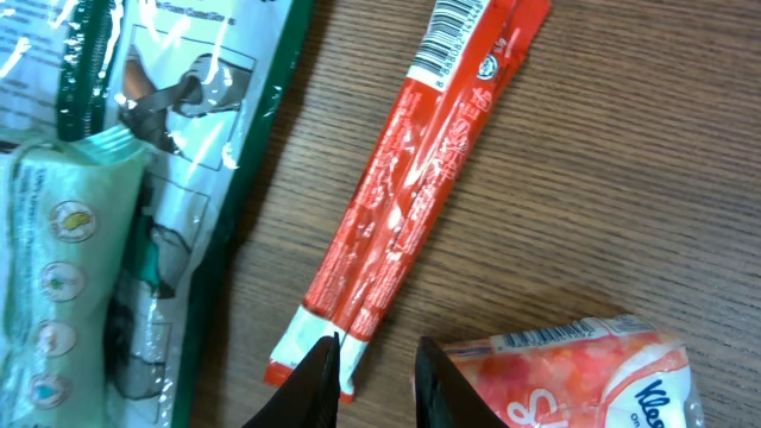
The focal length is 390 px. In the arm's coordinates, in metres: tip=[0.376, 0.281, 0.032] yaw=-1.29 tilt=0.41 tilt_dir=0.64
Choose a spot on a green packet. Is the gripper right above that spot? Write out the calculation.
Green packet: pixel (64, 226)
Where the gripper would land: (391, 314)
Error right in the image ≈ -0.096 m
Error up in the image ≈ 0.030 m
Image right, in the arm's axes = (cos(yaw), sin(yaw)) = (cos(-1.29), sin(-1.29)) = (0.277, -0.961)
Image up, in the arm's axes = (-sin(yaw), cos(yaw)) = (0.961, 0.277)
Move = error right × image right + error up × image up = -0.096 × (0.277, -0.961) + 0.030 × (0.961, 0.277) = (0.002, 0.101) m
Goal = tip + move = (0.376, 0.281) + (0.002, 0.101) = (0.378, 0.382) m
Length of the move = √(0.002² + 0.101²) = 0.101 m
Lined up (within 0.02 m)? 0.101 ≥ 0.02, so no
